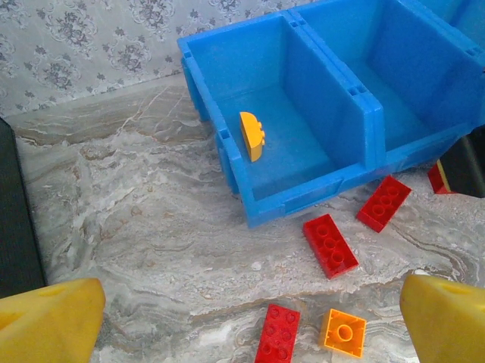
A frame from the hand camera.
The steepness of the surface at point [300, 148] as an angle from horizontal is 0 degrees.
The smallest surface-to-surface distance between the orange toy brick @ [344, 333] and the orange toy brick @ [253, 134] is 20.1cm.
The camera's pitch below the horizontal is 59 degrees.
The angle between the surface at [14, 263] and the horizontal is 89 degrees.
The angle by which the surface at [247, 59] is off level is 89 degrees.
